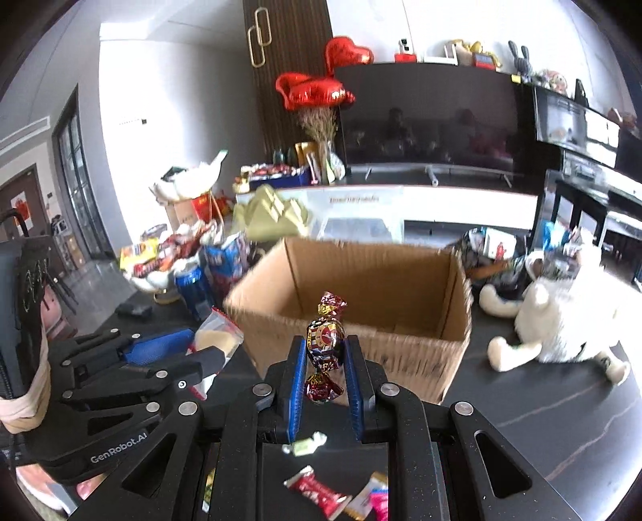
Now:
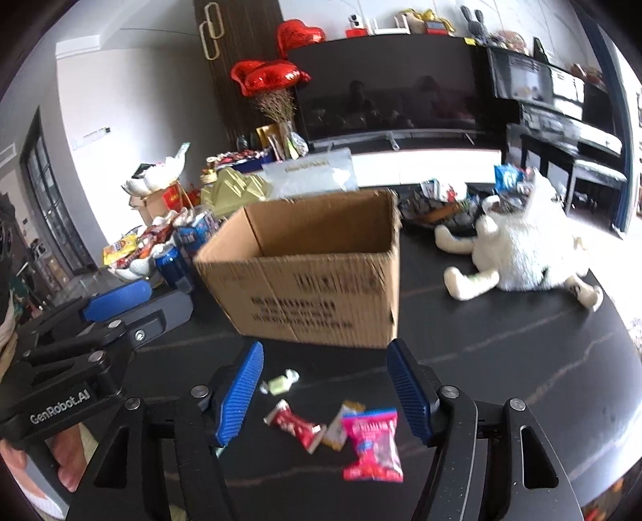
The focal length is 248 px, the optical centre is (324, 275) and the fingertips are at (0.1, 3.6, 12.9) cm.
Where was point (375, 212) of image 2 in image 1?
[433, 272]
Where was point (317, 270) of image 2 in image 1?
[379, 348]
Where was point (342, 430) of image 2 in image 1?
[368, 503]
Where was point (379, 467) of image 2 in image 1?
out of view
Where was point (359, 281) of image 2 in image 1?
[423, 365]
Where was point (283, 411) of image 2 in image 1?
[307, 477]
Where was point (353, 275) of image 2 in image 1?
[418, 359]
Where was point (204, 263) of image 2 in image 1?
[236, 310]
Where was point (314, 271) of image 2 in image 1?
[375, 349]
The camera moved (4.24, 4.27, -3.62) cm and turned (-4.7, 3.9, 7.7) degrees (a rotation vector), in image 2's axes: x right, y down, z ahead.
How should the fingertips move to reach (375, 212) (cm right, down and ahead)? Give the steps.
Match in image 1: (433, 272)
Lens distortion: too large to triangulate
Estimated depth ~ 33.3 cm
Right of the camera ~ 7.1 cm
Down from the camera ~ -8.8 cm
From the fingertips = (right, down, depth) - fingertips = (7.1, -8.8, 33.3) - (0.1, 3.6, 12.9) = (7.0, -12.4, 20.4) cm
If I closed now, would that point be between the fingertips? no
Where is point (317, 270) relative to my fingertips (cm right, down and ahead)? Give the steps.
Match in image 1: (379, 348)
Lens distortion: small
Corrected for the turn = (379, 348) rotated by (4.7, -3.9, -7.7) degrees = (368, 319)
Parallax in x = 368 - 317 = 51 px
Pixels from centre = 368 - 324 = 44 px
Depth = (focal length * move right - pixels from centre * move ahead) / parallax = (248 * 4.24 - 44 * (-3.62)) / 51 = (1051.52 - (-159.28)) / 51 = 1210.8 / 51 = 23.7 cm
Right of the camera = (x - centre x) * depth / focal length = (317 - 324) * 23.7 / 248 = -0.7 cm
Down from the camera = (y - centre y) * depth / focal length = (270 - 275) * 23.7 / 248 = -0.5 cm
From the fingertips = (right, down, depth) - fingertips = (-0.7, -0.5, 23.7) - (0.1, 3.6, 12.9) = (-0.8, -4.1, 10.8) cm
If I closed now, would that point be between the fingertips? no
